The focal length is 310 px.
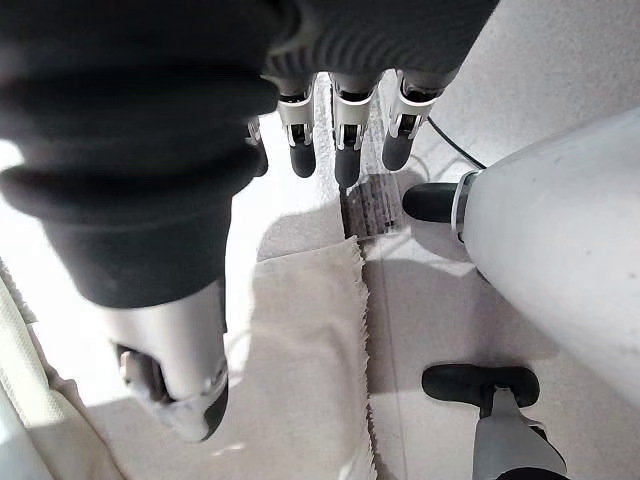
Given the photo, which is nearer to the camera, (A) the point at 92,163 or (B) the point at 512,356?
(A) the point at 92,163

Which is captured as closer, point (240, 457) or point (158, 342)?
point (158, 342)

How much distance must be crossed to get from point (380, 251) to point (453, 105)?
277 mm

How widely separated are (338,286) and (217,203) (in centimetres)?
40.3

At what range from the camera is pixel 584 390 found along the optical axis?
22.78 inches

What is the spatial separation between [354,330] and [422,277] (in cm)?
17.8

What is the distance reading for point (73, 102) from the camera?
5.3 centimetres

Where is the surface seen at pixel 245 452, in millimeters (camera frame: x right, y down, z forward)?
(-78, 260, 415)

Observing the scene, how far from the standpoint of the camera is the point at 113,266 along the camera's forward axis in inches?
2.89

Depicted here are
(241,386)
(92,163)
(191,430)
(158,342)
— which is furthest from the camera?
(241,386)

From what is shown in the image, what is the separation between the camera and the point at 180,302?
0.278 feet

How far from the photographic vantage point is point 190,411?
0.104 m

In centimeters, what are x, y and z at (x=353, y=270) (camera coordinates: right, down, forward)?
(7.5, 2.5, 48.6)

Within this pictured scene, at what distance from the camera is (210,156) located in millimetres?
70

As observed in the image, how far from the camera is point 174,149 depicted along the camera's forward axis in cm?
6.4

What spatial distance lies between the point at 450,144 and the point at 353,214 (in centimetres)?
21.0

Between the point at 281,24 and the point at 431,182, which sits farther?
the point at 431,182

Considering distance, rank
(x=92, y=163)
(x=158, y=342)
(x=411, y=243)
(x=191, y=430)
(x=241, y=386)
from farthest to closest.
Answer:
1. (x=411, y=243)
2. (x=241, y=386)
3. (x=191, y=430)
4. (x=158, y=342)
5. (x=92, y=163)

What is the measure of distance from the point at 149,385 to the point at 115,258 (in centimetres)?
4.3

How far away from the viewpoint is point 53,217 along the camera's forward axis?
0.064m

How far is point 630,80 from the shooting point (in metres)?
0.533

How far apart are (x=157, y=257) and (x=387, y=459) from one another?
0.726 metres

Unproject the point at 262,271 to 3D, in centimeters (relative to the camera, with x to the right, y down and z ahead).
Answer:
(-5.9, 2.4, 43.5)
